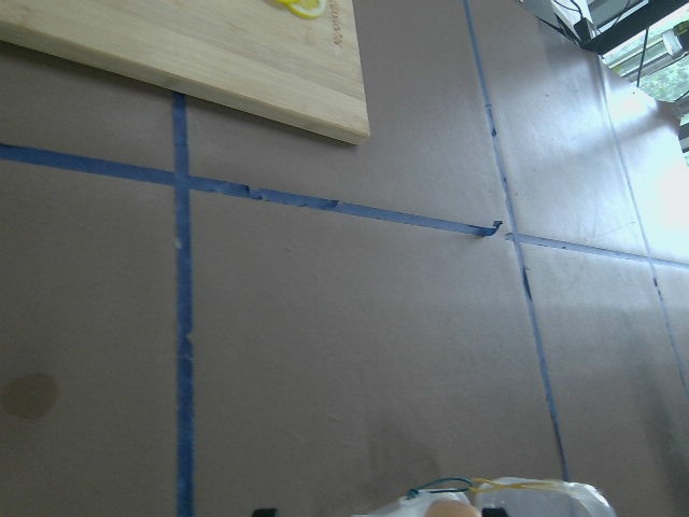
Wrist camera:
Input: Need depth of the spot at (64, 212) from the camera. (Unit: m)
Output: ~0.280 m
Input: Depth to the spot at (375, 218), please. (Unit: m)
Output: ~0.441 m
Input: Quick sanity check: the spot at (356, 287) more than 0.2 m out from the camera? (yes/no)
Output: yes
Input: What's the depth to the spot at (248, 329)? (Unit: m)
Output: ~0.332 m
Input: Is the spot at (654, 159) nearer to the camera than the spot at (207, 279), or the other way round?
Output: the spot at (207, 279)
Input: Checking: how far is the spot at (273, 148) from my camera right now? (Unit: m)
Output: ~0.390 m
